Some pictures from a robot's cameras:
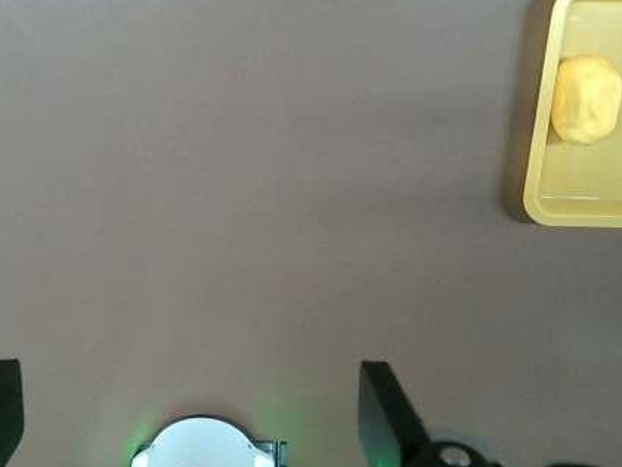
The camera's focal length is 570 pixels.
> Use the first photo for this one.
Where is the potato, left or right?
Right
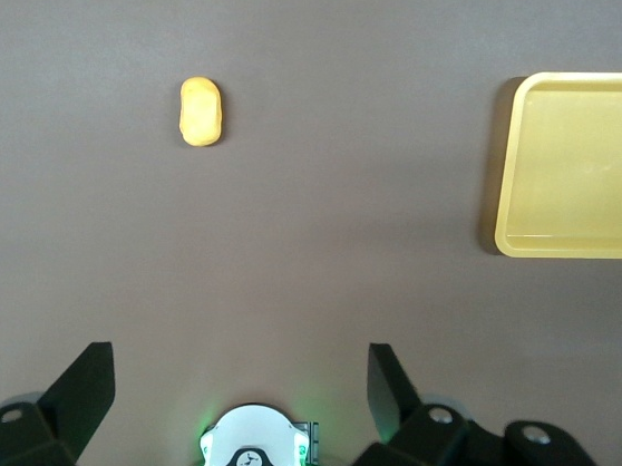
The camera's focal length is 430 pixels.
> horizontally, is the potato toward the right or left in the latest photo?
Left
